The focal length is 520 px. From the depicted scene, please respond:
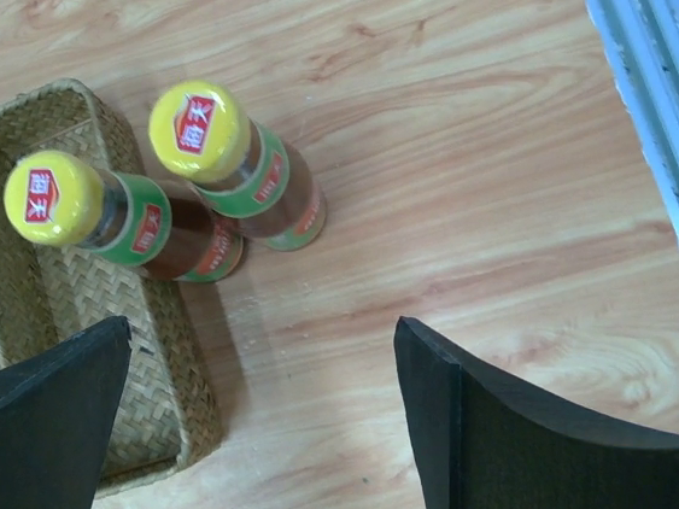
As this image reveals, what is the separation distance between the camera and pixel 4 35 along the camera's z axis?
379mm

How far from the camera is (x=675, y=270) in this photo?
33.5 cm

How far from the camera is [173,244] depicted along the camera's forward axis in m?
0.23

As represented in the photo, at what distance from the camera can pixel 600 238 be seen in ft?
1.11

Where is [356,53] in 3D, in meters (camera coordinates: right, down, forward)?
(0.011, -0.137, 0.358)

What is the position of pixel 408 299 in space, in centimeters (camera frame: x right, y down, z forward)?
(4.4, 2.9, 34.3)

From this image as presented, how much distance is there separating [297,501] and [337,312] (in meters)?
0.13

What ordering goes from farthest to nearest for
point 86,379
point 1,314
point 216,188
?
point 1,314 → point 216,188 → point 86,379

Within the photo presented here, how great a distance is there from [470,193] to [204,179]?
217mm

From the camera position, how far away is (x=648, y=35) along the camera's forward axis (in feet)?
1.20

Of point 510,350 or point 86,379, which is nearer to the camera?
point 86,379

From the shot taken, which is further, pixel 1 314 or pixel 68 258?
pixel 68 258

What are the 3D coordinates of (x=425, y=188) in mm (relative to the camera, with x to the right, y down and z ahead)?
(55, -43, 348)

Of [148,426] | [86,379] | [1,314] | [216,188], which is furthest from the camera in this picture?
[148,426]

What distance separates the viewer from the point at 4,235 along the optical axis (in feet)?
1.09

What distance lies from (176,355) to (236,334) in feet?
0.17

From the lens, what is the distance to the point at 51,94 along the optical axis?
31.2cm

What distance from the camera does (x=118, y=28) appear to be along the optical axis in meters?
0.37

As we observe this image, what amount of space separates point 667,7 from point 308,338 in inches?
13.30

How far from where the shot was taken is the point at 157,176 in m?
0.36

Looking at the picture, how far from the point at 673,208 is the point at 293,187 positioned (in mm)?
255

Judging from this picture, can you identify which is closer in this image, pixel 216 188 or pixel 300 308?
pixel 216 188

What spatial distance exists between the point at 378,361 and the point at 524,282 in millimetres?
104
